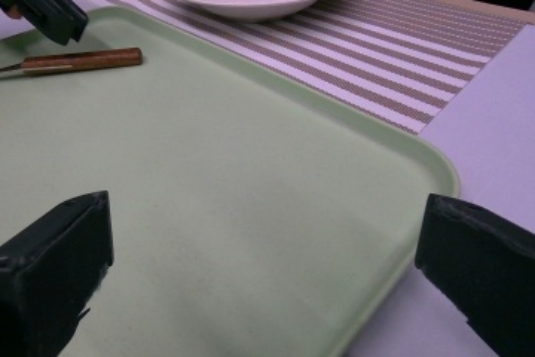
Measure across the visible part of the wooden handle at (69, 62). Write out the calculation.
Real span ≈ 10.2 cm
Endpoints: (21, 67), (141, 56)
Apparent span = sqrt((141 - 21)^2 + (67 - 56)^2) = 121 px
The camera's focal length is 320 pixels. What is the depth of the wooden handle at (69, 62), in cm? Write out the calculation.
Distance = focal length * real span / apparent span = 320 * 10.2 / 121 = 27.0 cm
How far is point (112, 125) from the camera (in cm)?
22.5
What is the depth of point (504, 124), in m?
0.203
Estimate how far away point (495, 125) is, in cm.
20.2
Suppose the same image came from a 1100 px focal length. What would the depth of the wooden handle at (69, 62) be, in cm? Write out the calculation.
Distance = focal length * real span / apparent span = 1100 * 10.2 / 121 = 92.7 cm
